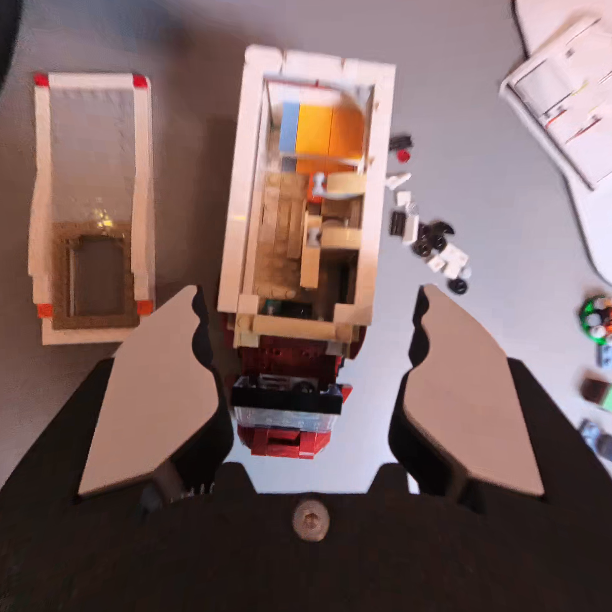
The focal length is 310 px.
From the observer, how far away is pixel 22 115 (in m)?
0.191

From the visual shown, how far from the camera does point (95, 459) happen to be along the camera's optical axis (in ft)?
0.206

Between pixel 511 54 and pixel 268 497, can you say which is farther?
pixel 511 54

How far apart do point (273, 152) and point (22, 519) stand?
0.501 feet

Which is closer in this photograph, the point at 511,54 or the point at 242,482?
the point at 242,482

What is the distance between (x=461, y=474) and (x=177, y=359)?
0.241ft

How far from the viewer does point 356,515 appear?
0.050 m

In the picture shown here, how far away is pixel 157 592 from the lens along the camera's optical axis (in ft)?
0.141

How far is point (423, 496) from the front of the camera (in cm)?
5.2

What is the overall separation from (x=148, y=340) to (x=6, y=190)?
0.184m

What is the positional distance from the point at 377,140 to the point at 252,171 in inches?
2.14

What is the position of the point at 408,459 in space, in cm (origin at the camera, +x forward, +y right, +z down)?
(7.2, 2.4, 3.6)

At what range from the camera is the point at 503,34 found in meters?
0.202

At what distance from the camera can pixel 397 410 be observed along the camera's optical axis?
0.073 metres

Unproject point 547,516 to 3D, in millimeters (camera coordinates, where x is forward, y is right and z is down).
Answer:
(53, 42, 36)

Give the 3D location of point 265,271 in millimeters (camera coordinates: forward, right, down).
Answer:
(145, -19, -17)

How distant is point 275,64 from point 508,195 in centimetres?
16.5

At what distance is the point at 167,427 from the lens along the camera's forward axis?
0.069 metres

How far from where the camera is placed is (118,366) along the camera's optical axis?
0.277 feet

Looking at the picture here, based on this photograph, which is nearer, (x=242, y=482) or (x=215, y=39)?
(x=242, y=482)

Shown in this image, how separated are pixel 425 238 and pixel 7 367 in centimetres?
26.7
